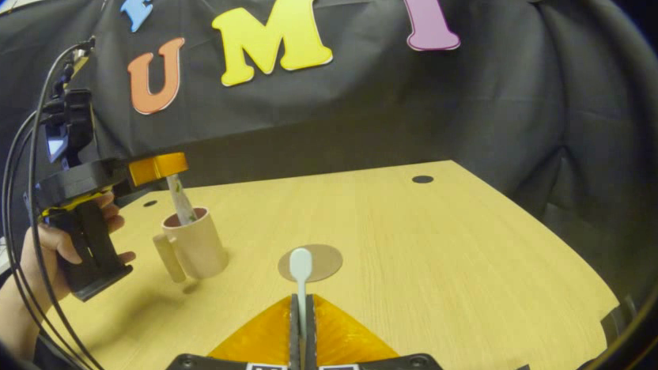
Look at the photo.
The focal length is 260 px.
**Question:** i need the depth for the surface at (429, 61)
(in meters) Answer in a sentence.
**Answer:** The surface at (429, 61) has a depth from the camera of 0.566 m.

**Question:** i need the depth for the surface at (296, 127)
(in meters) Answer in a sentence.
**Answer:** The surface at (296, 127) has a depth from the camera of 0.717 m.

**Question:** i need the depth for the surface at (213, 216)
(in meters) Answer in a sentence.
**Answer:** The surface at (213, 216) has a depth from the camera of 0.535 m.

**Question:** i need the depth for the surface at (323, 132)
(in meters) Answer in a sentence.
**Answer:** The surface at (323, 132) has a depth from the camera of 0.712 m.

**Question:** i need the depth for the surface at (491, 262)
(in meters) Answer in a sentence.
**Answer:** The surface at (491, 262) has a depth from the camera of 0.256 m.

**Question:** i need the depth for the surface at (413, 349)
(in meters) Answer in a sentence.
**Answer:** The surface at (413, 349) has a depth from the camera of 0.167 m.

